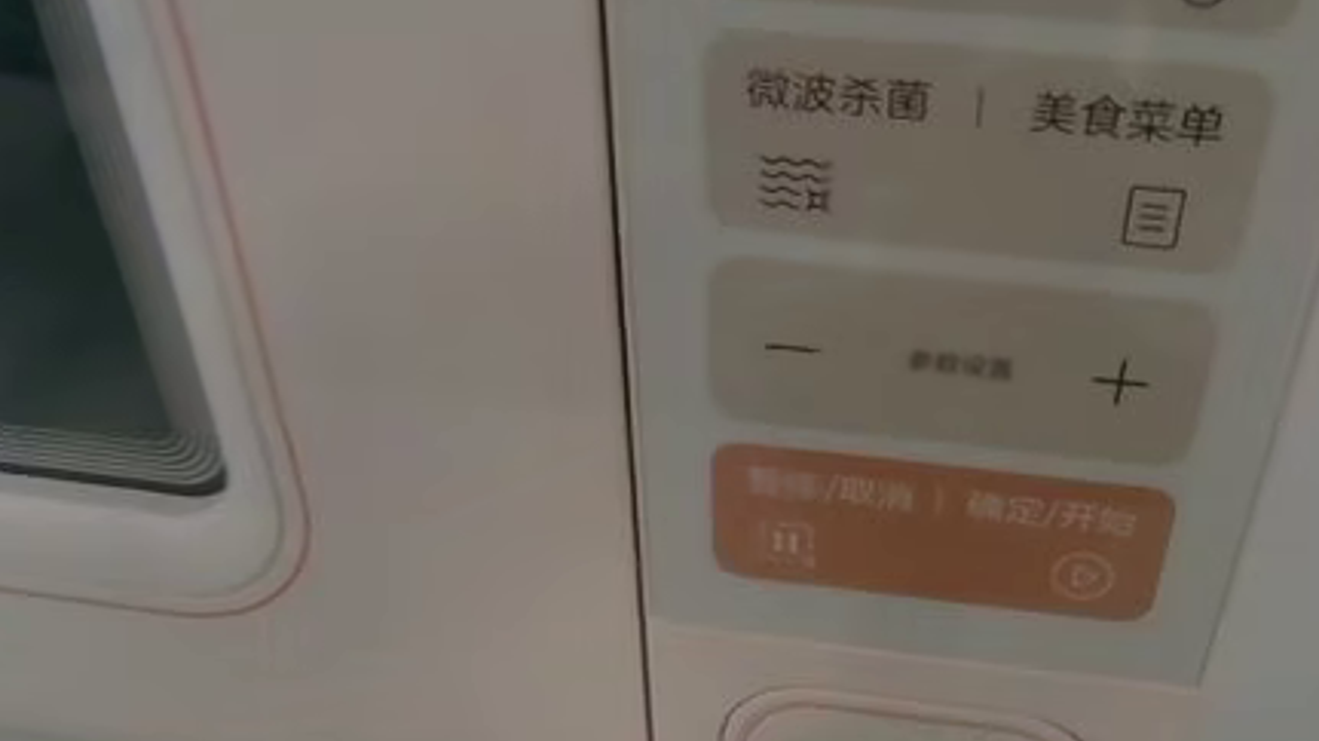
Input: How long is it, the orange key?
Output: Roughly 5.9 cm.
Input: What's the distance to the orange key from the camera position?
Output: Roughly 15.8 cm.
